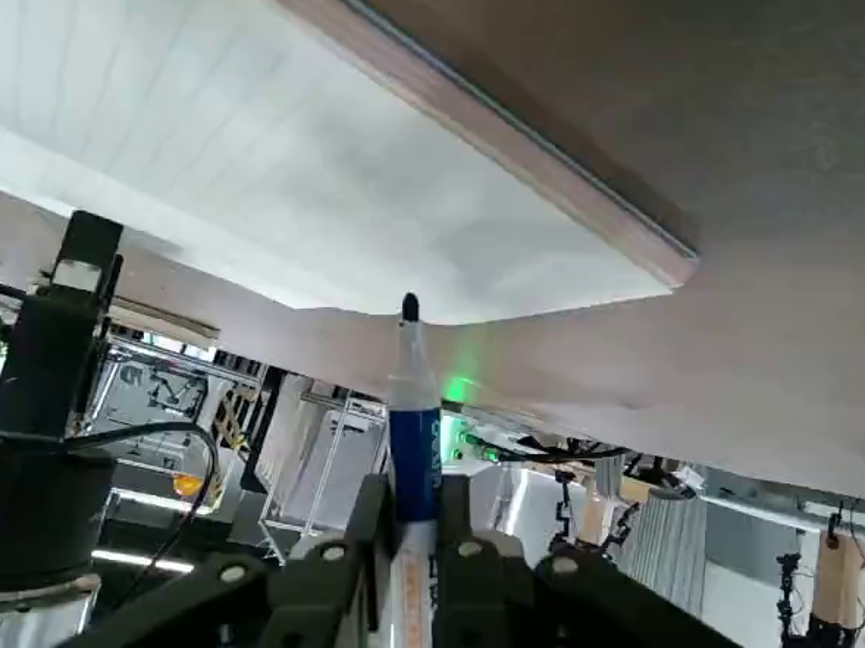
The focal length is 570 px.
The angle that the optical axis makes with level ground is 12°.
